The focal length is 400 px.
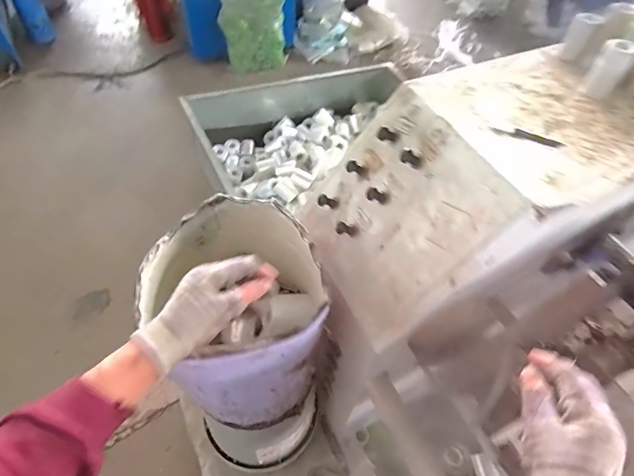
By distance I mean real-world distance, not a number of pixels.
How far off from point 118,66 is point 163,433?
2098 mm

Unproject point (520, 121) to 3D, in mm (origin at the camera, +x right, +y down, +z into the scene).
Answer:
(314, -180, 621)

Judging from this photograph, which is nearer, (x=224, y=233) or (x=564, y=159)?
(x=564, y=159)

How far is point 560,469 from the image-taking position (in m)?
0.300

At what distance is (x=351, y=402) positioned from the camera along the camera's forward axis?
33.37 inches

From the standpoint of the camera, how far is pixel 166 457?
3.907 ft

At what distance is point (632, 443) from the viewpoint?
136.3 centimetres

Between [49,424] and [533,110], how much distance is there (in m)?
0.732

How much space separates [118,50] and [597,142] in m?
2.518

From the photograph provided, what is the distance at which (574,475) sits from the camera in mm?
294

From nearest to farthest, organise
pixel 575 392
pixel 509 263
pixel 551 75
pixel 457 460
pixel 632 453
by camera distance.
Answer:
pixel 575 392, pixel 509 263, pixel 551 75, pixel 457 460, pixel 632 453

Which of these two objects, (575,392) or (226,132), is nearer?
(575,392)

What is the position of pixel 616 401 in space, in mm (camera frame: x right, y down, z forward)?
(1032, 563, 1387)

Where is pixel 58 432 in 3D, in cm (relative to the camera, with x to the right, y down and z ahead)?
(-20.6, 15.5, 32.1)

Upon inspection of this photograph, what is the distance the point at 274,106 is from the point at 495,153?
4.525 ft

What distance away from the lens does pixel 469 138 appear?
1.937 ft

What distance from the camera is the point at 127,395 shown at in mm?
356

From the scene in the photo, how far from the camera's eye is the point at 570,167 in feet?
1.856

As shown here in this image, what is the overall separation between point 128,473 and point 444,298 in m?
1.091

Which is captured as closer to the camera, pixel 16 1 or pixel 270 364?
pixel 270 364

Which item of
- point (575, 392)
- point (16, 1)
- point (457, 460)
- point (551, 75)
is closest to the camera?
point (575, 392)

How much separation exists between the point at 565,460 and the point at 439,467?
1.070m

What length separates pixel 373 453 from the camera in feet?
4.003
